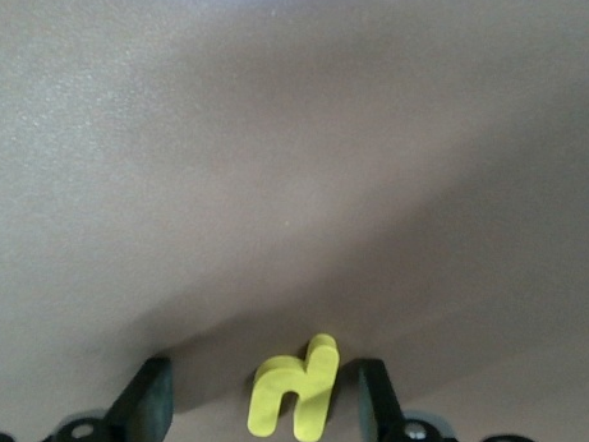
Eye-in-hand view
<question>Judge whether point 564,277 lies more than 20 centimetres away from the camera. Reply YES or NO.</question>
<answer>NO</answer>
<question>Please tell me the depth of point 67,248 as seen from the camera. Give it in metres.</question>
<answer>0.145 metres</answer>
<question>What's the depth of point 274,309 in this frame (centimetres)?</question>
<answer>15.1 centimetres</answer>
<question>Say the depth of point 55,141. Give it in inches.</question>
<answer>5.4 inches</answer>
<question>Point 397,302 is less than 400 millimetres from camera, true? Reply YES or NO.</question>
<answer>YES</answer>
